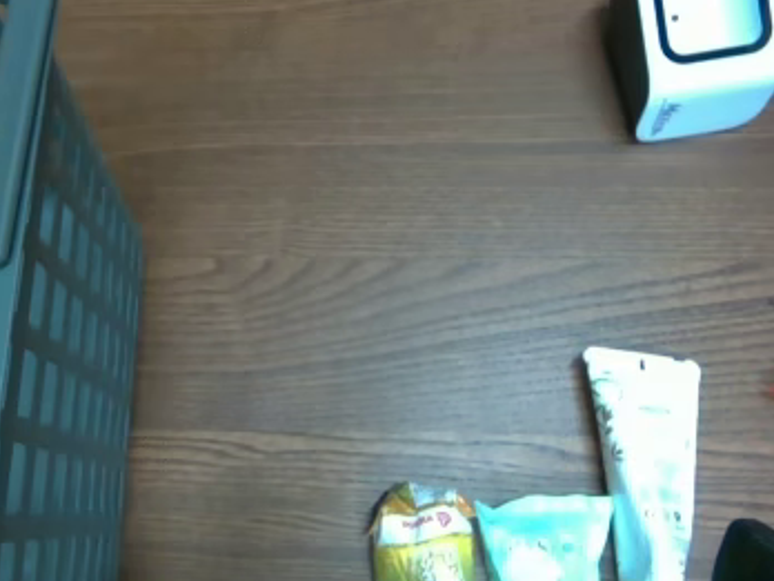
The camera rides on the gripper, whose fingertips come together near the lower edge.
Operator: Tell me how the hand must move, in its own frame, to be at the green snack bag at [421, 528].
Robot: 0.059 m to the right, then 0.229 m down, then 0.249 m forward
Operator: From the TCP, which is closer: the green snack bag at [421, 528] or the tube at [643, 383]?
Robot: the green snack bag
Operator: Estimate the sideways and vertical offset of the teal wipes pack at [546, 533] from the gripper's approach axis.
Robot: 0.135 m to the right, then 0.238 m down
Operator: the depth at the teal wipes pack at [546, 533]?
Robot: 0.428 m
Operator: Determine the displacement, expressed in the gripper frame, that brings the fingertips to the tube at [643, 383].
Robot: 0.204 m to the right, then 0.172 m down, then 0.315 m forward
